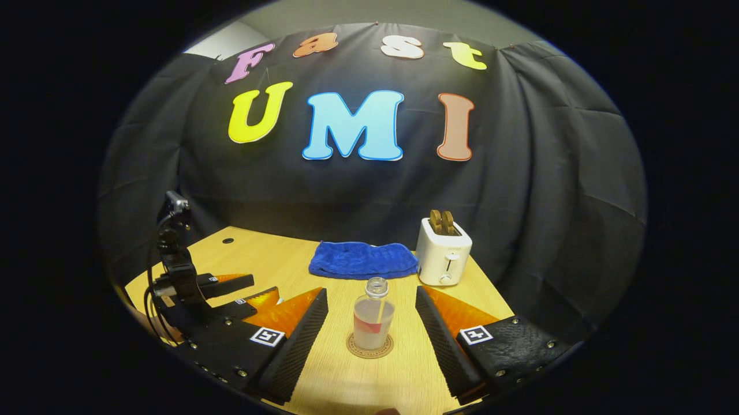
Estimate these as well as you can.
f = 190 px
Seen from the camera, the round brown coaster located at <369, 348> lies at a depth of 23.9cm.
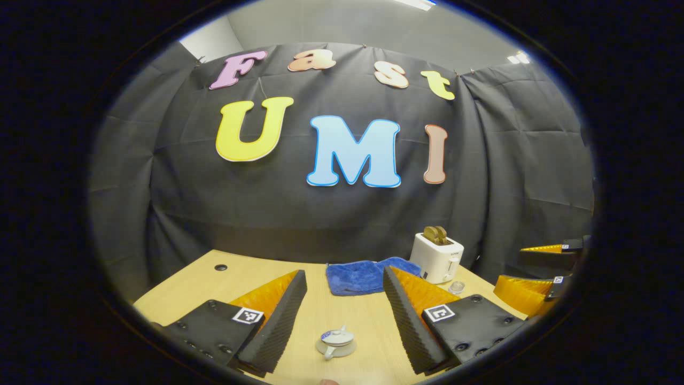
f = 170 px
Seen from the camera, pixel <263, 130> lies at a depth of 59.1cm.
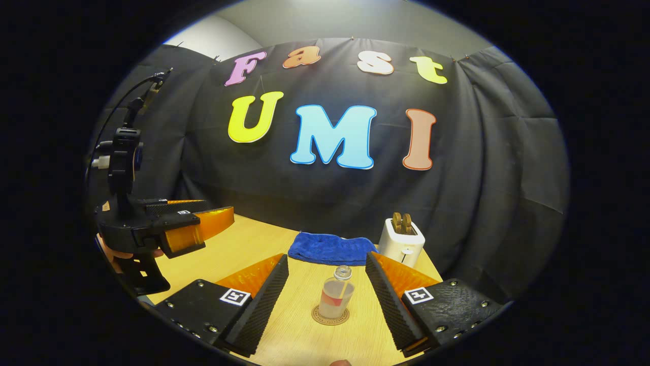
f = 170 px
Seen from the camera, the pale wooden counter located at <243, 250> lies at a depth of 48.8cm.
